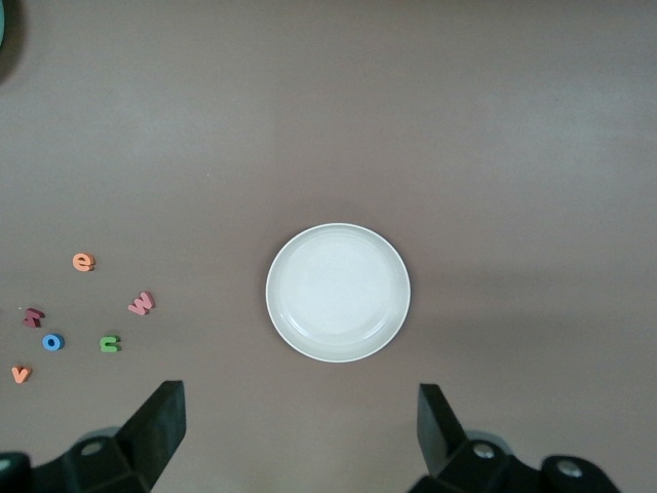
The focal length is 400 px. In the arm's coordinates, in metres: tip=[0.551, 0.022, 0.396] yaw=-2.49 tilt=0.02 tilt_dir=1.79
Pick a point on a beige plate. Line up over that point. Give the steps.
Beige plate: pixel (337, 292)
Spot straight below the gripper: (323, 251)
Error right in the picture ≈ 0.019 m
Error up in the picture ≈ -0.059 m
Picture right, in the arm's axes = (cos(yaw), sin(yaw)) = (cos(-2.49), sin(-2.49)) = (-0.795, -0.606)
Picture up, in the arm's axes = (-sin(yaw), cos(yaw)) = (0.606, -0.795)
Move = error right × picture right + error up × picture up = 0.019 × (-0.795, -0.606) + (-0.059) × (0.606, -0.795) = (-0.051, 0.035) m
New position = tip + move = (0.551, 0.022) + (-0.051, 0.035) = (0.500, 0.057) m
Distance to move = √((-0.051)² + 0.035²) = 0.062 m
Lined up already (within 0.02 m)? 0.062 ≥ 0.02, so no
